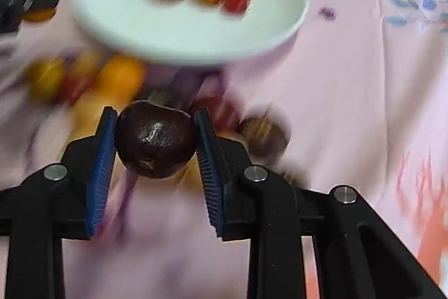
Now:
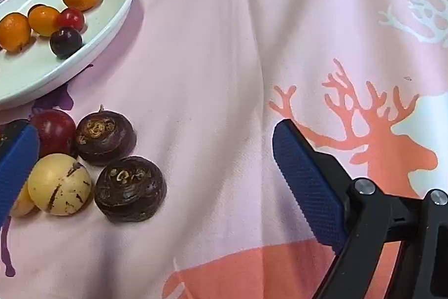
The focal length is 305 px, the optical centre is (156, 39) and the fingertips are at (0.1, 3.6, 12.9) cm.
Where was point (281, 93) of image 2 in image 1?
[400, 158]
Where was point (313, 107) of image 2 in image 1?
[409, 178]
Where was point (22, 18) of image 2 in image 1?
out of view
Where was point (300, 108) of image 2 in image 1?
[405, 176]
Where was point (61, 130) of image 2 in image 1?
[228, 118]
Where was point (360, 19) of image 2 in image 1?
out of view
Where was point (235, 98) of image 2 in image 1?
[365, 144]
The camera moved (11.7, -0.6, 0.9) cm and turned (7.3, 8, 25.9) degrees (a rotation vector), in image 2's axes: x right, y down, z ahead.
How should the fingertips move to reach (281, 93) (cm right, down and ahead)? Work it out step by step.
Same point in image 1: (400, 158)
Lens distortion: too large to triangulate
Depth by eye ≈ 17.8 cm
Right of the camera ≈ 7.8 cm
Down from the camera ≈ 3.3 cm
Offset = (right, down, depth) − fingertips = (7.8, 3.3, 17.8) − (0.1, 3.6, 12.9) = (7.7, -0.3, 4.9) cm
Between the fingers? no
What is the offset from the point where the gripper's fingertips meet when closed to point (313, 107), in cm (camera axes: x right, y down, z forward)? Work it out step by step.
Same point in image 1: (409, 178)
Lens distortion: too large to triangulate
Depth by eye ≈ 16.7 cm
Right of the camera ≈ 9.7 cm
Down from the camera ≈ 4.2 cm
Offset = (right, down, depth) − fingertips = (9.7, 4.2, 16.7) − (0.1, 3.6, 12.9) = (9.6, 0.6, 3.8) cm
Between the fingers? no
